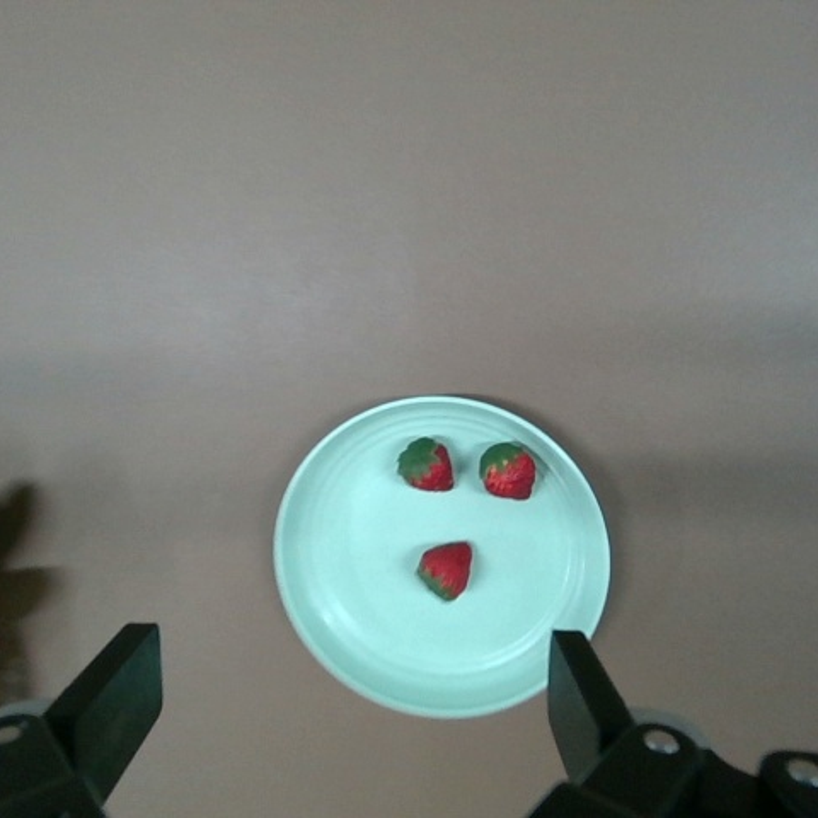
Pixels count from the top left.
- Give your best guess for how wide the small red strawberry at (423, 460) is. Measure in m.
- 0.031 meters
- Can you estimate how far the pale mint-green plate at (420, 655) is from the small red strawberry at (423, 460)? Measure in m.
- 0.135 meters
